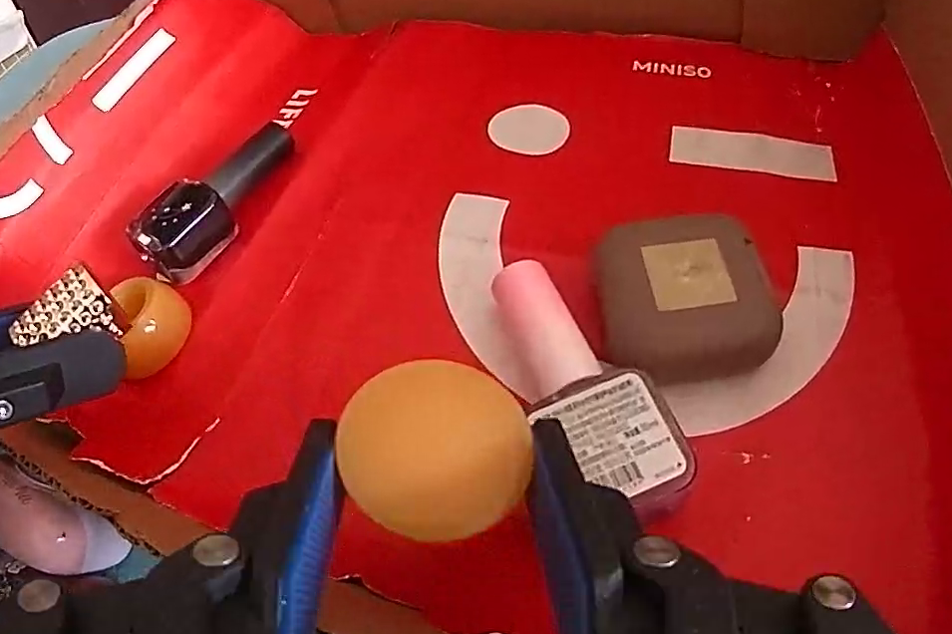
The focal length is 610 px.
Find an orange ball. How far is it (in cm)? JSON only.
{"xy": [433, 438], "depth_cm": 11.0}
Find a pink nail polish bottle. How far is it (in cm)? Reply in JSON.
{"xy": [621, 429], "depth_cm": 12.8}
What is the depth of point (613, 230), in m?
0.17
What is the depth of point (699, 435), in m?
0.14
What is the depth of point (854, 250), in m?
0.16
